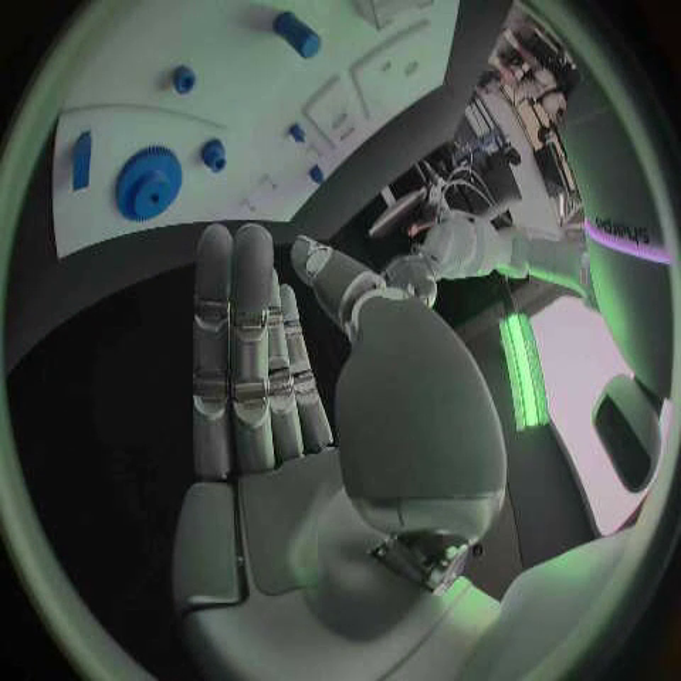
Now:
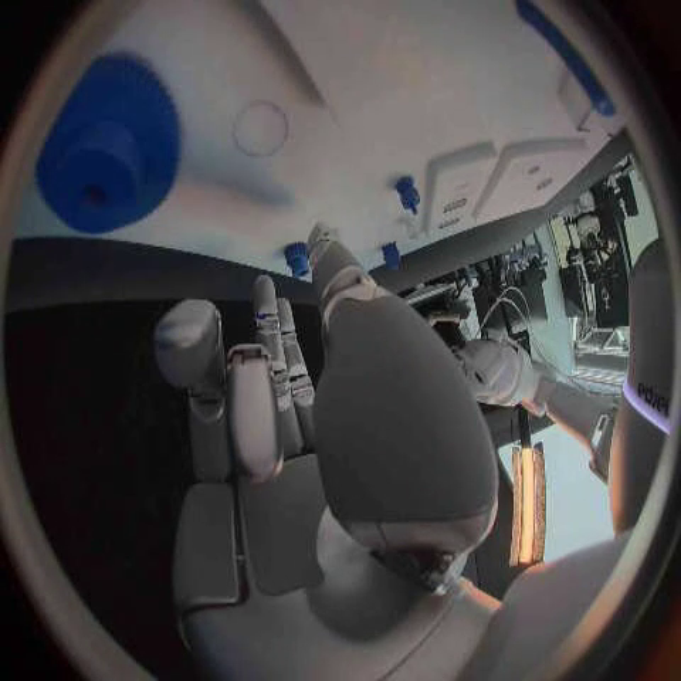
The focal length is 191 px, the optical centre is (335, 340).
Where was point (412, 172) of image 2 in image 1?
[296, 120]
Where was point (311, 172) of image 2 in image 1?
[236, 152]
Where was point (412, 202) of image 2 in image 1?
[299, 136]
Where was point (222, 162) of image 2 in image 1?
[193, 168]
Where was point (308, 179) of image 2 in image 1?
[236, 155]
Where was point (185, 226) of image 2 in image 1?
[180, 208]
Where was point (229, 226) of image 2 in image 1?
[203, 198]
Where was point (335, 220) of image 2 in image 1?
[262, 169]
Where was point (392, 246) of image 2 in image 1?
[316, 169]
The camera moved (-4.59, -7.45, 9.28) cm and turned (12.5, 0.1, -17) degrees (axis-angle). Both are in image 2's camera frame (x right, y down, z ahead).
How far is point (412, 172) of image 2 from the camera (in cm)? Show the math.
Match in image 1: (296, 120)
Lens distortion: too large to triangulate
Depth by eye ≈ 10.8 cm
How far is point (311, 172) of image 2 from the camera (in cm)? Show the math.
Match in image 1: (236, 152)
Lens distortion: too large to triangulate
Depth by eye ≈ 9.2 cm
